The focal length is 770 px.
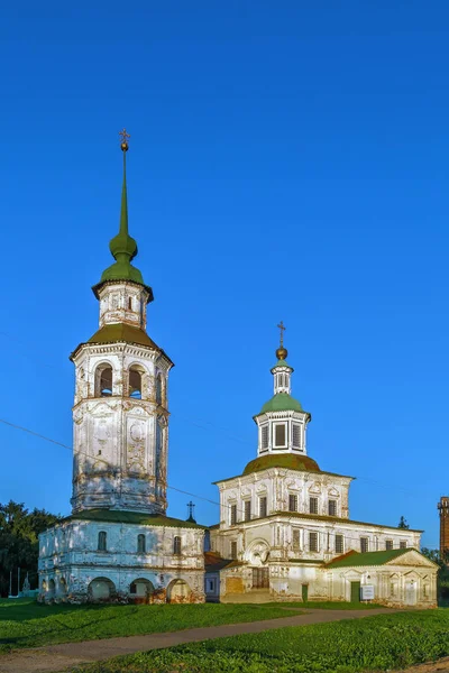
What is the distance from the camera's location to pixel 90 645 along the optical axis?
21672 mm

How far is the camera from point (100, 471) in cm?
4669

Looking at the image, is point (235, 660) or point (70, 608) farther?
point (70, 608)

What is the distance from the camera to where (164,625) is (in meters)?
27.0

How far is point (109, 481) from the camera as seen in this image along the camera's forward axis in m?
46.3

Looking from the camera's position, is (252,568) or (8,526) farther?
(8,526)

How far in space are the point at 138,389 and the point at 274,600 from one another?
1598cm

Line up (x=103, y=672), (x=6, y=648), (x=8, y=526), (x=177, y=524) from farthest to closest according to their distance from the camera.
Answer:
(x=8, y=526) > (x=177, y=524) > (x=6, y=648) > (x=103, y=672)

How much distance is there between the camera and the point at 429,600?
4831 centimetres

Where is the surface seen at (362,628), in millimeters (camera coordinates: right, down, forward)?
(4455, 9475, 25031)

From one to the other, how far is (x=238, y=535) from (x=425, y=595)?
1314cm

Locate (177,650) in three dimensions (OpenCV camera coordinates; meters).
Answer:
(-1.16, 7.78, 19.16)

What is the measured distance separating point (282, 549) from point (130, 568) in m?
10.8

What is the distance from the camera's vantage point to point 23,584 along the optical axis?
68000mm

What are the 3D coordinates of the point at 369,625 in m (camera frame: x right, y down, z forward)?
(4.98, 9.90, 26.47)

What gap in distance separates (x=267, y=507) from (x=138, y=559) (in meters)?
12.4

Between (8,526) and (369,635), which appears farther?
(8,526)

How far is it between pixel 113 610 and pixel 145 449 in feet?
50.2

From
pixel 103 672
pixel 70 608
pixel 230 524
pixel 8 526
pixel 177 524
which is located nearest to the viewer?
pixel 103 672

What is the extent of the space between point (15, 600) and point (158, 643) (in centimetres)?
3193

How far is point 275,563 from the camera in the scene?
48875mm

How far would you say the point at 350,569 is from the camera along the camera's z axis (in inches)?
1906

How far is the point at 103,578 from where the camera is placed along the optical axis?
4284cm
